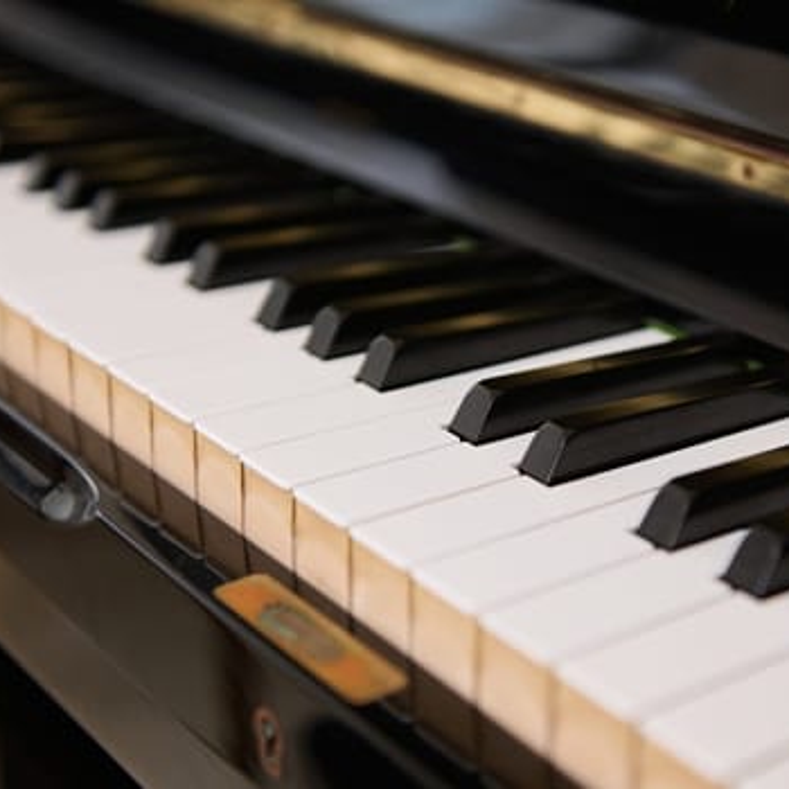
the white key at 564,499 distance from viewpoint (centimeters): 60
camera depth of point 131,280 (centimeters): 75
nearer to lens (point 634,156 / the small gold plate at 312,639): small gold plate at 312,639
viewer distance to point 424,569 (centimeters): 56
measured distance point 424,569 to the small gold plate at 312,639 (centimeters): 4
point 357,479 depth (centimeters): 61
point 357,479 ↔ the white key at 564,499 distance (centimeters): 5
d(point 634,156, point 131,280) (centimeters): 16
